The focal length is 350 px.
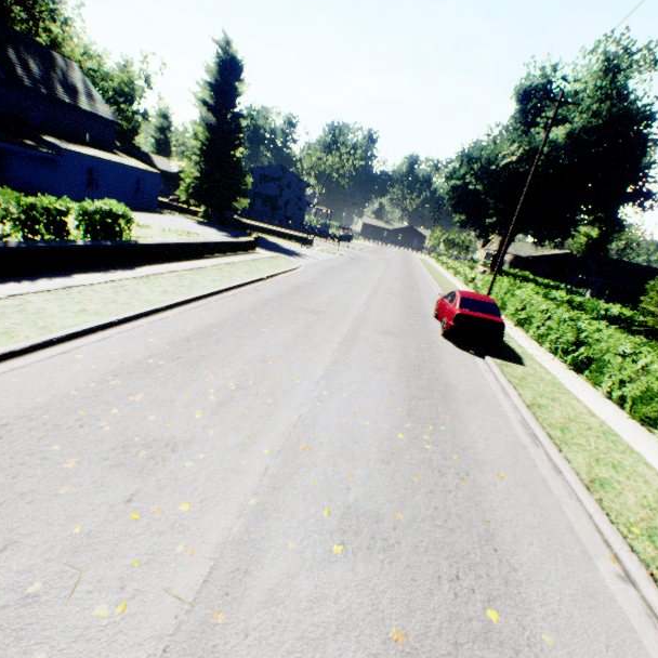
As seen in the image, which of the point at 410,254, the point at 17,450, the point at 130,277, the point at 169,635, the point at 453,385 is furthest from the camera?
the point at 410,254

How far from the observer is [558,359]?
41.8 feet

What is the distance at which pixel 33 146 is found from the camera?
2233 centimetres

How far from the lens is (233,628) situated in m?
2.63

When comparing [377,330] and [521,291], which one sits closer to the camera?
[377,330]

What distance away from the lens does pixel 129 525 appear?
3220 millimetres

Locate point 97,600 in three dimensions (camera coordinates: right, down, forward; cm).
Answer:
(-173, 203, 262)

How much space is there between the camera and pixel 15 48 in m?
26.6

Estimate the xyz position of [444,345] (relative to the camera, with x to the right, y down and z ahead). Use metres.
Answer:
(3.84, 0.55, 11.46)

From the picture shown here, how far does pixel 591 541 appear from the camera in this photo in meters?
4.35

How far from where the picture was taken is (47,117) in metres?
27.1

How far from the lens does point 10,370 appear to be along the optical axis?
5.05 metres

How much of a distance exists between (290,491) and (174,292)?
302 inches

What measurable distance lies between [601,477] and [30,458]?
7921mm

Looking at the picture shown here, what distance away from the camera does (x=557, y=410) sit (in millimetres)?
7970

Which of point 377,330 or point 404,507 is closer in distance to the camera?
point 404,507

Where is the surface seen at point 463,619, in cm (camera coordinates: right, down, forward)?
(120, 259, 307)

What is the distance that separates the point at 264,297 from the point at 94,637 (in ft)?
33.8

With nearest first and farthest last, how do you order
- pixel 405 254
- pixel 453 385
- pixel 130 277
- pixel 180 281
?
pixel 453 385 < pixel 130 277 < pixel 180 281 < pixel 405 254

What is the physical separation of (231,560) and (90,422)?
262 cm

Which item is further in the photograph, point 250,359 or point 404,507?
point 250,359

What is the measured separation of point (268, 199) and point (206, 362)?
53491 millimetres

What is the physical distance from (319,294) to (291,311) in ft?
11.5
